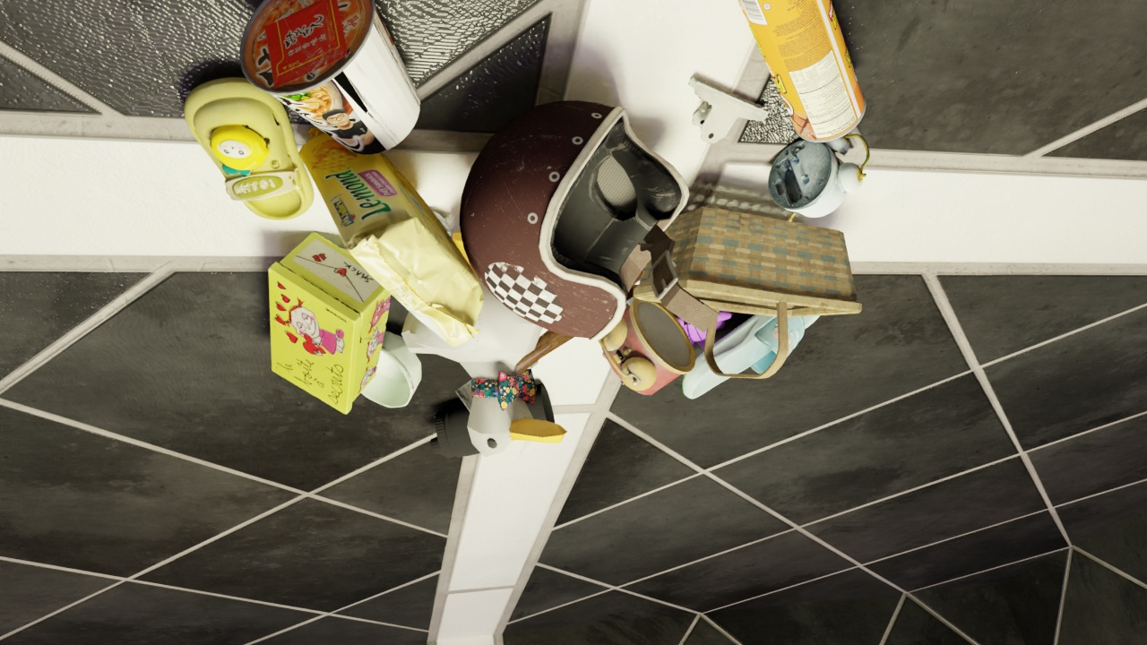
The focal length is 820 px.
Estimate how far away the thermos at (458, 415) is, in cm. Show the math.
Opposite edges: (431, 440), (553, 416)
Real size parallel to the image plane ≈ 20.0 cm
Size in pixels = √((553 - 431)² + (440 - 416)²) = 124 px
Distance from the camera = focal length · real size / size in pixels = 820 · 20.0 / 124 = 132.3 cm
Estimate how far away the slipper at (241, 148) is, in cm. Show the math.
Opposite edges: (210, 80), (293, 218)
Real size parallel to the image plane ≈ 15.8 cm
Size in pixels = √((293 - 210)² + (218 - 80)²) = 161 px
Distance from the camera = focal length · real size / size in pixels = 820 · 15.8 / 161 = 80.5 cm
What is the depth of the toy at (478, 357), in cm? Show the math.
Opposite edges: (395, 338), (569, 338)
Real size parallel to the image plane ≈ 20.5 cm
Size in pixels = 569 - 395 = 174 px
Distance from the camera = focal length · real size / size in pixels = 820 · 20.5 / 174 = 96.6 cm
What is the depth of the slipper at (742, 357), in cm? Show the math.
Opposite edges: (689, 399), (810, 316)
Real size parallel to the image plane ≈ 21.6 cm
Size in pixels = √((810 - 689)² + (399 - 316)²) = 147 px
Distance from the camera = focal length · real size / size in pixels = 820 · 21.6 / 147 = 120.5 cm
